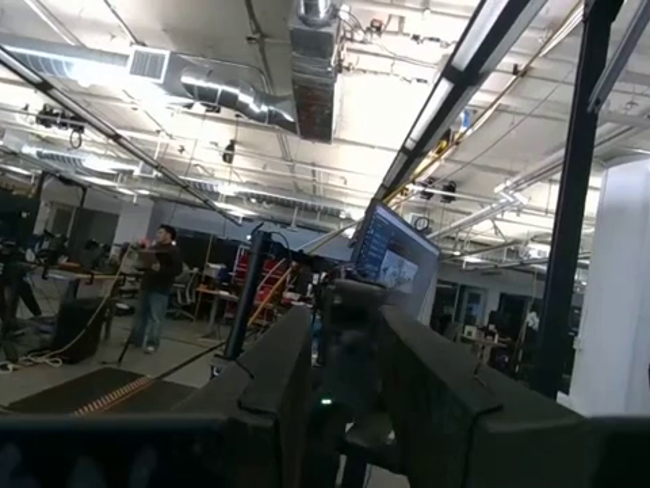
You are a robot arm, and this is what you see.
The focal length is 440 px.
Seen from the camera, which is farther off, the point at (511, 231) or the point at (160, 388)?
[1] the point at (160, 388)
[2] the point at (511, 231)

2

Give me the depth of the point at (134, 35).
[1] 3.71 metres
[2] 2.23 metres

1

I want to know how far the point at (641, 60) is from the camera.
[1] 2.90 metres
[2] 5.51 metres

1

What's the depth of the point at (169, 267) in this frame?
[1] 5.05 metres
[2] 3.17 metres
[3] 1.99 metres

1

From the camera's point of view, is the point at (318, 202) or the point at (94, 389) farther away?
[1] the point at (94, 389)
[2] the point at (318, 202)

2

